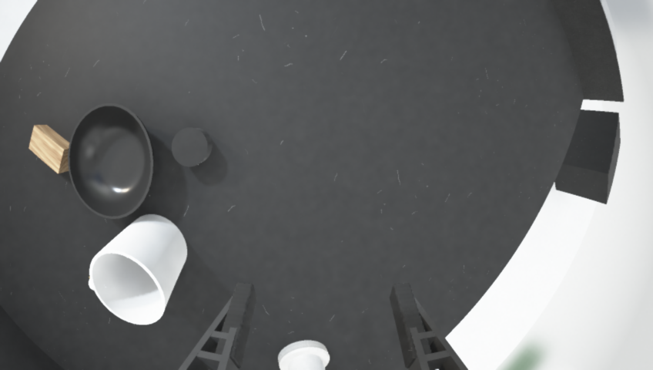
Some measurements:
Query: My fingers vs the cap: how far apart, left to right?
Result: Something like 5.5 inches left.
Query: If we only count the gripper's forward direction, how far is the block from the fingertips?
Result: Close to 4.2 inches.
Query: teleop check: sideways distance from claw to the bowl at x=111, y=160?
Result: I'd say 10.4 inches left.
